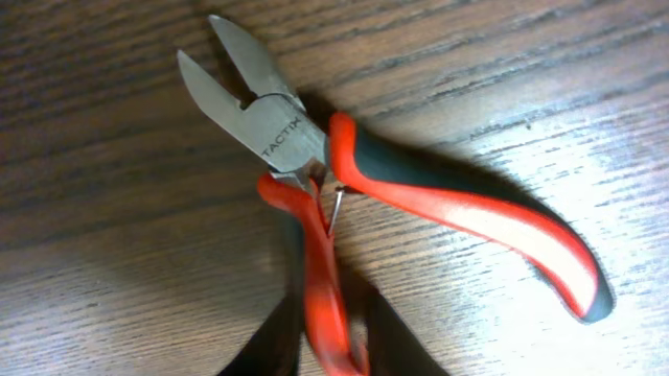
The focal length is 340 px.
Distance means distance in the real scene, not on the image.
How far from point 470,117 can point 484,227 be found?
26 millimetres

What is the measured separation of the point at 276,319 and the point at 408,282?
38mm

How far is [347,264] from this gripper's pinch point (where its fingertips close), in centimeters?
1.5

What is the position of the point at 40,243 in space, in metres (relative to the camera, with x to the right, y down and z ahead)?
(-0.076, 0.015, 0.088)

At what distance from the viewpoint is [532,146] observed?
0.077 metres

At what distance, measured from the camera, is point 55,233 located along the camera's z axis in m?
0.087

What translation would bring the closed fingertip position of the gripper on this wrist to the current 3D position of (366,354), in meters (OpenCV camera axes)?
(0.011, 0.016, 0.007)

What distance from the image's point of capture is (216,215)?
8.4cm

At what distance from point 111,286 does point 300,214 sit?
60 millimetres

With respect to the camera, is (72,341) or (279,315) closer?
(279,315)

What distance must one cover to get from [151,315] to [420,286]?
0.259 feet

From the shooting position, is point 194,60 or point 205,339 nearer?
point 194,60

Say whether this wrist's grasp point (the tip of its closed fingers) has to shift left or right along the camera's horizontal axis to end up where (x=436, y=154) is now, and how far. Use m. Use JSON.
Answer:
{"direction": "right", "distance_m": 0.024}

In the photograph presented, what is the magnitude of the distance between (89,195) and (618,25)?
122 millimetres

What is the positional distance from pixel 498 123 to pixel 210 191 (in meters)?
0.068

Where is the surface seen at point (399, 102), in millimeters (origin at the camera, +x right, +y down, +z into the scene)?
(15, -18, 73)

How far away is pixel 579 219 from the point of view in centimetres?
8.6

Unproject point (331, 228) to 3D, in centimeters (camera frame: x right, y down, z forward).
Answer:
(0.0, 1.0, 8.5)

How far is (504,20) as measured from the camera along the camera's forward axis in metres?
0.066

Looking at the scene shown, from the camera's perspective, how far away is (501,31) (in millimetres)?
67

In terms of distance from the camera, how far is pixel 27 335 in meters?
0.102

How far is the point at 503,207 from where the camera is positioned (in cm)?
7.9

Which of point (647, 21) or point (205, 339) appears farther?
point (205, 339)

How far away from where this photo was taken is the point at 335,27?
2.62 inches
